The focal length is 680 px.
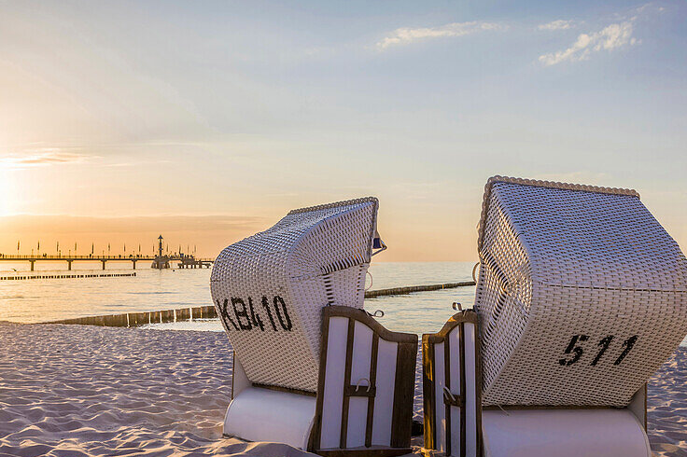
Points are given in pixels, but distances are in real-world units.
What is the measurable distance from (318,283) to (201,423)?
1.91 meters

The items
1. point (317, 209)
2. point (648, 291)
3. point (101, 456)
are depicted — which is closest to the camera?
point (648, 291)

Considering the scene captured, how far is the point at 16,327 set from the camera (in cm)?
1519

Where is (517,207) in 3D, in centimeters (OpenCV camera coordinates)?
(103, -12, 401)

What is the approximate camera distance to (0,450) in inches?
175

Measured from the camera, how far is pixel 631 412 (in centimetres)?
423

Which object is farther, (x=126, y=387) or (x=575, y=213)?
(x=126, y=387)

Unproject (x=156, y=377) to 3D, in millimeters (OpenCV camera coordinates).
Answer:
(-2194, 1748, 8002)

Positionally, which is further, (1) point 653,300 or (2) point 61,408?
(2) point 61,408

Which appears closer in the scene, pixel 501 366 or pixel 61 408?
pixel 501 366

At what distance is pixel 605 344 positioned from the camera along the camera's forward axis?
3.73 meters

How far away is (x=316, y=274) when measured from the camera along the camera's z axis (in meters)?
4.52

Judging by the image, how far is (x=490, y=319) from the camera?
13.1 feet

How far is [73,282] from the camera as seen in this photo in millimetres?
67034

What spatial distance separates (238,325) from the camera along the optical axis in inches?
196

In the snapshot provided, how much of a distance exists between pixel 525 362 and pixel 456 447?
77 centimetres

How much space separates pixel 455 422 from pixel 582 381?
0.80 m

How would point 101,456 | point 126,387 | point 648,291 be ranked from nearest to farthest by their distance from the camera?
point 648,291 → point 101,456 → point 126,387

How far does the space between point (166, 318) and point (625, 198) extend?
20781 millimetres

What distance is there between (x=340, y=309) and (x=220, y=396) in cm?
289

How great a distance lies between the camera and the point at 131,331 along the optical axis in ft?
47.9

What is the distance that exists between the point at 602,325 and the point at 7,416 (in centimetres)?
465

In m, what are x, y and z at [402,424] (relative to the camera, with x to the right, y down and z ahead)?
(0.41, 1.34, 4.65)
